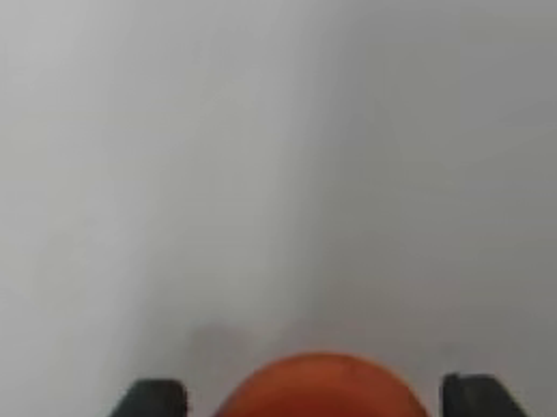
Q: How far away from the viewer does the spot at pixel (108, 125) sit?
(A) 149 millimeters
(B) 75 millimeters
A: A
Q: how far away is the spot at pixel (454, 11) from the camera in this shot
(A) 56 millimeters
(B) 91 millimeters
(C) 147 millimeters
A: C
Q: Distance of the spot at pixel (136, 375) from camera < 250 millimeters?
(A) Yes
(B) No
A: A
Q: distance from camera to the spot at pixel (336, 142)?
(A) 147 millimeters
(B) 272 millimeters
(C) 505 millimeters
A: A
